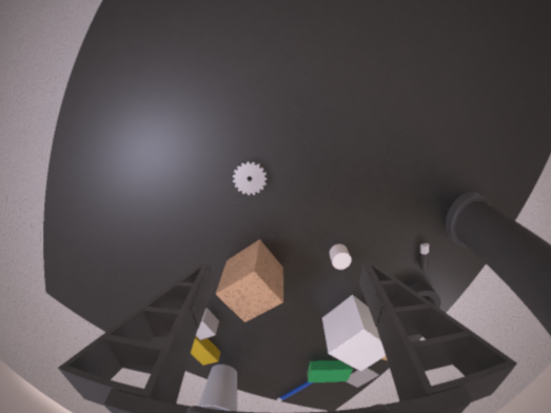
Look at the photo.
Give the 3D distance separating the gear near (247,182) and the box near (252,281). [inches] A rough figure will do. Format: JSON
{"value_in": 5}
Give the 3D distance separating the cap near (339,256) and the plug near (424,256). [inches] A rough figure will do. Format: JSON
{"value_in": 6}
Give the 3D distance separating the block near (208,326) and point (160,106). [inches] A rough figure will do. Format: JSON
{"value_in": 14}
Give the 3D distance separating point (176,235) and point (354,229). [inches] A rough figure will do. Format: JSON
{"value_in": 10}
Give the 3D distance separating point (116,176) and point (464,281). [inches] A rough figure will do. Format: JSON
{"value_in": 25}
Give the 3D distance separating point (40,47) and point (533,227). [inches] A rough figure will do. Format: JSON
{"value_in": 123}
